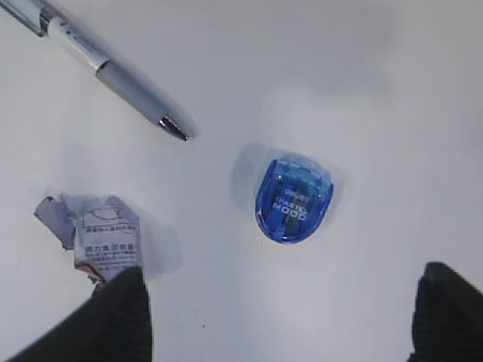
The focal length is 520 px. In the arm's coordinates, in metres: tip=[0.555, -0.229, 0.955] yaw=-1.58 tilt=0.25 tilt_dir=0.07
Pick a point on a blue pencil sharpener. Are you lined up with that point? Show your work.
Blue pencil sharpener: pixel (293, 200)
Going straight down, the gripper lands at: (279, 166)
Gap right in the image ≈ 0.007 m
Gap up in the image ≈ -0.017 m
Image right, in the arm's axes = (cos(yaw), sin(yaw)) = (cos(-1.58), sin(-1.58)) = (-0.009, -1.000)
Image up, in the arm's axes = (-sin(yaw), cos(yaw)) = (1.000, -0.009)
Move = gap right × image right + gap up × image up = 0.007 × (-0.009, -1.000) + (-0.017) × (1.000, -0.009) = (-0.017, -0.007) m
Target = tip + move = (0.555, -0.229) + (-0.017, -0.007) = (0.538, -0.236) m
Length of the move = √((-0.017)² + (-0.007)²) = 0.018 m
Lined up (within 0.02 m)? 0.018 < 0.02, so yes
